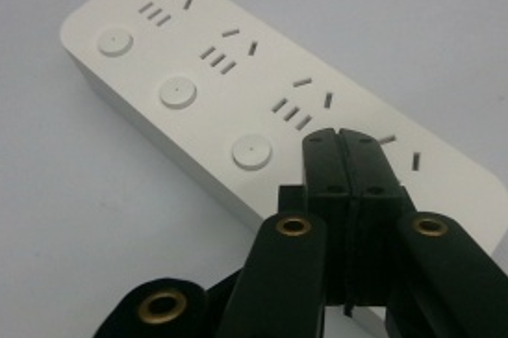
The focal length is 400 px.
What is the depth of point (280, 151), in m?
0.157
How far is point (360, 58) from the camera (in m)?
0.213
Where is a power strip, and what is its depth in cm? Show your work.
Pixel: (225, 91)
Endpoints: (229, 209), (325, 66)
Span in the image = sqrt((325 - 229)^2 + (209 - 66)^2) = 172 px
Actual span: about 7.3 cm
Depth = focal length * actual span / span in the image = 400 * 7.3 / 172 = 17.0 cm
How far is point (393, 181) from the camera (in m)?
0.087
